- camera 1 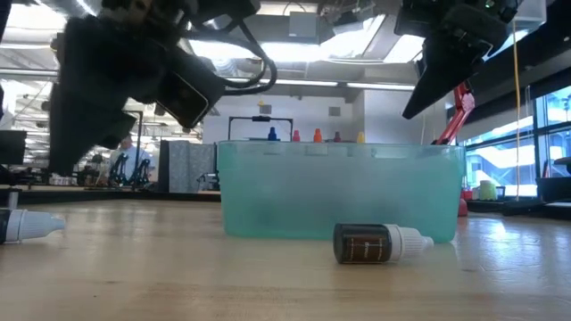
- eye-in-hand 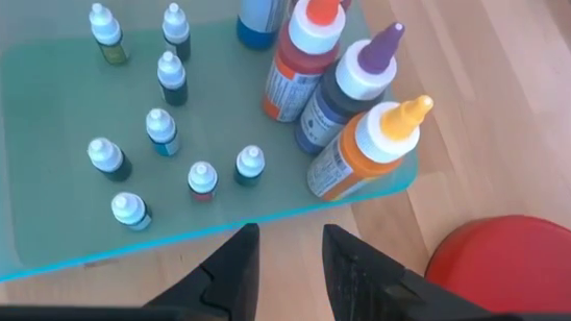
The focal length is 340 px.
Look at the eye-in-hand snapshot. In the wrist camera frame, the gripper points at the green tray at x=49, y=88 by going up.
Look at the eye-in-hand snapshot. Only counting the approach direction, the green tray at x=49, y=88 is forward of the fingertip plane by 156 millimetres.
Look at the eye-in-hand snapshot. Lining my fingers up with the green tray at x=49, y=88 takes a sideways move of 160 millimetres left.
